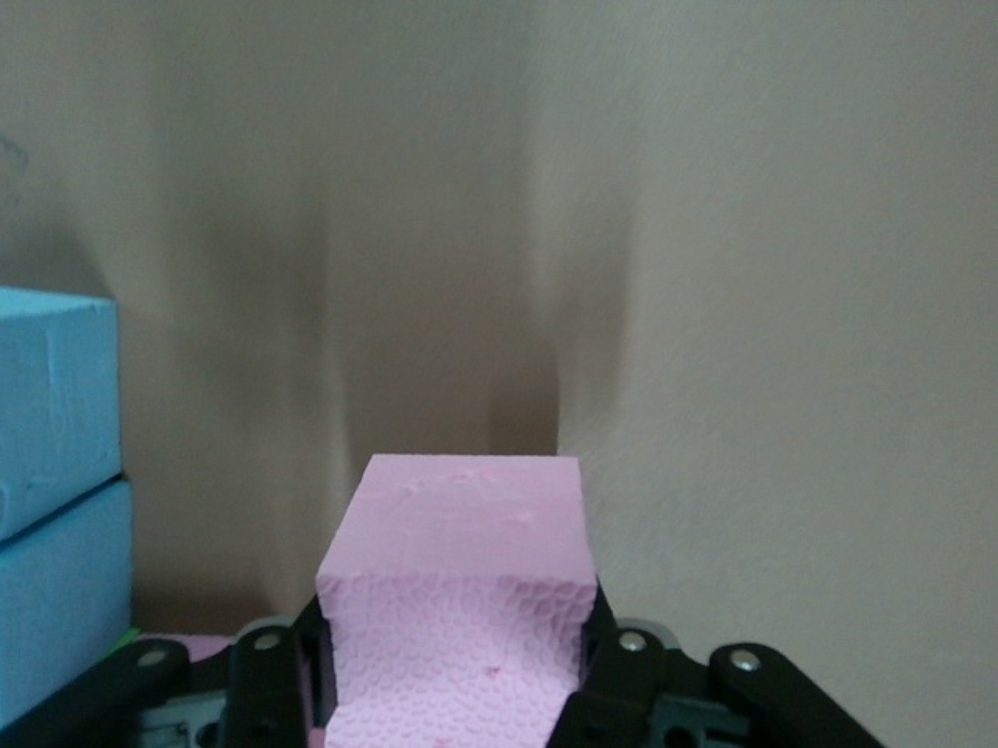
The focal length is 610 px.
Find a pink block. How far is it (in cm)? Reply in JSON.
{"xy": [456, 585], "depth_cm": 12.3}
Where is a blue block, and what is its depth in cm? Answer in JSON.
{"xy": [60, 432], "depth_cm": 17.7}
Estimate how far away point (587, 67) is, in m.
0.176
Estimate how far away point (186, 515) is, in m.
0.211
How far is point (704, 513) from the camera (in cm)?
20.6
